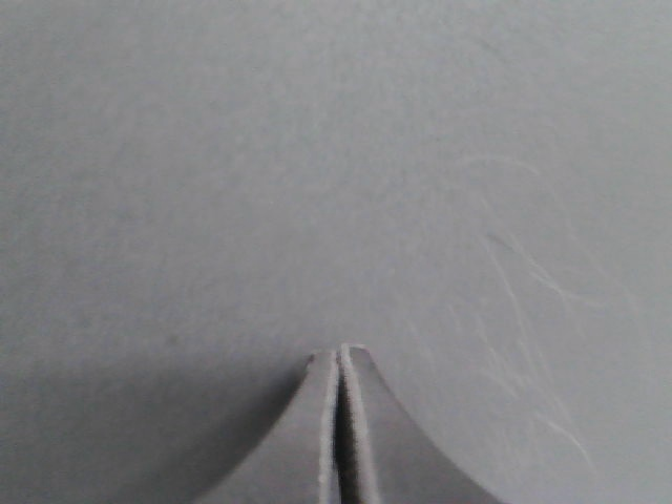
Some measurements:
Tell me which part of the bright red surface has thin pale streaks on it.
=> The surface is grey, not red; the streaks are on the right.
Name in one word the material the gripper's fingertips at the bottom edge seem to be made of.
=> Plastic
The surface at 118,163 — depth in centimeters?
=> The surface at 118,163 sits about 10.9 cm away.
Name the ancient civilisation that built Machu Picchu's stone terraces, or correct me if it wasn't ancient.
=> The Inca built Machu Picchu in the 15th century, so it isn't truly ancient.
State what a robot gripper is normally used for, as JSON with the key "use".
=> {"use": "grasping and holding objects"}
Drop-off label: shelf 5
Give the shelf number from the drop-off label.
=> Shelf 5
